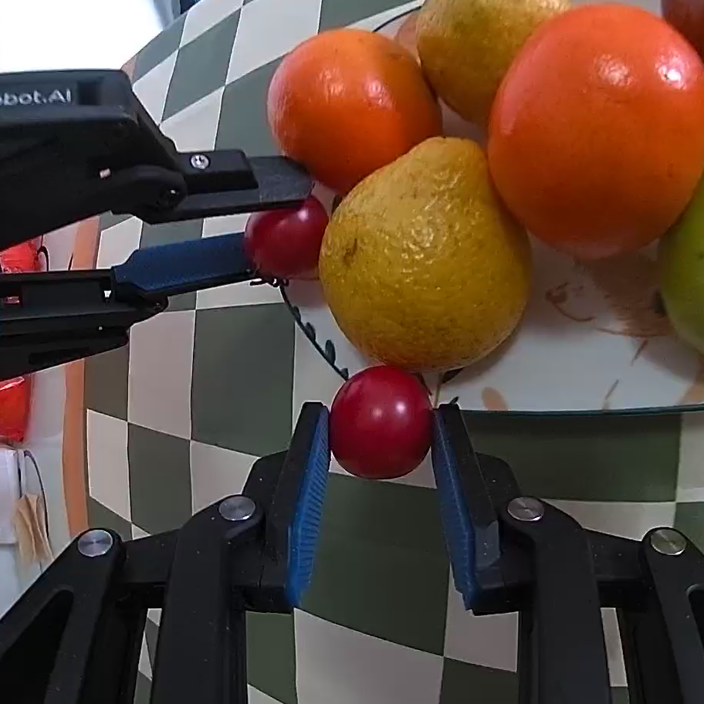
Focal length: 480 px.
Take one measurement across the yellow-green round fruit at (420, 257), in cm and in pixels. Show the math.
Physical size ≈ 5.7 cm
Opposite edges: (375, 171), (474, 361)
Size in pixels = √((474 − 375)² + (361 − 171)²) = 214 px
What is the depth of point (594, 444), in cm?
13.9
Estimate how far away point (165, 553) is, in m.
0.069
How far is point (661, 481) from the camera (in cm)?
12.5
